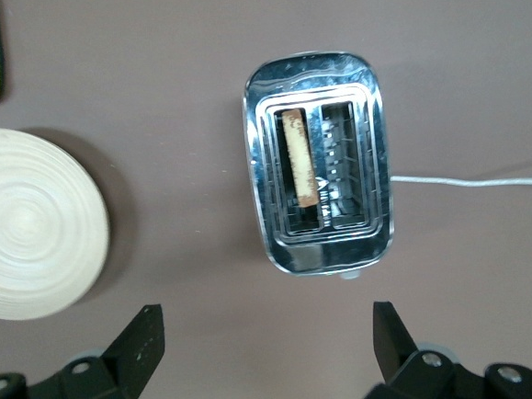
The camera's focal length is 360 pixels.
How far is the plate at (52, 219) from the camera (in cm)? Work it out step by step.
Actual span ≈ 28.2 cm
Edges: (52, 143), (52, 313)
Span in pixels = 313 - 143 = 170 px
Depth = focal length × actual span / span in pixels = 360 × 28.2 / 170 = 59.7 cm
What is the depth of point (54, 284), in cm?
58.5
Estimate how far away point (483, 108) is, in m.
0.57
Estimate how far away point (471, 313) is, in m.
0.61
